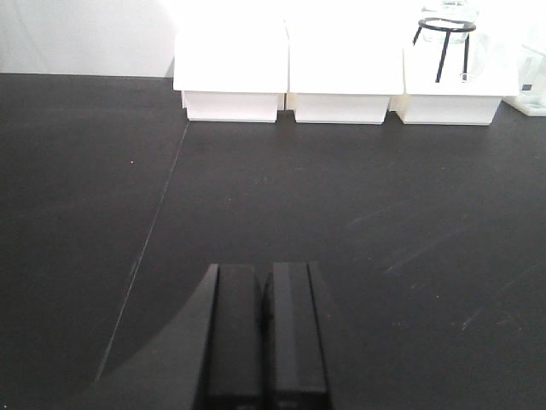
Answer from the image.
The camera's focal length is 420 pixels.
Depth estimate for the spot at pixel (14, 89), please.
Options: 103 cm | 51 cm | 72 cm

72 cm

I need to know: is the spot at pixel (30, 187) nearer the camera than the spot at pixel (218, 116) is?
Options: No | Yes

Yes

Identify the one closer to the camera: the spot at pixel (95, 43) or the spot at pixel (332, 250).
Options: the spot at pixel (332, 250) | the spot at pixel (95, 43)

the spot at pixel (332, 250)

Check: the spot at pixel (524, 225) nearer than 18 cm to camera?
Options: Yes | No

No

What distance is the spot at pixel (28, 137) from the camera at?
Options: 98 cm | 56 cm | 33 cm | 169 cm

56 cm

